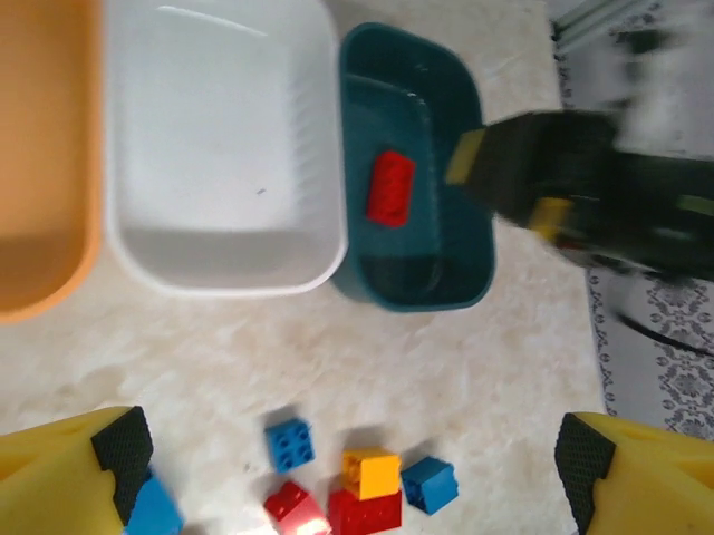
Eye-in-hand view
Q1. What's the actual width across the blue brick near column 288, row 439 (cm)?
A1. ~3.2cm

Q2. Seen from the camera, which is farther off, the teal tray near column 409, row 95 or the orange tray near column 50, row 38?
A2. the teal tray

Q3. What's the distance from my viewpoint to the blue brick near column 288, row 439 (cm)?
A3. ~33.6cm

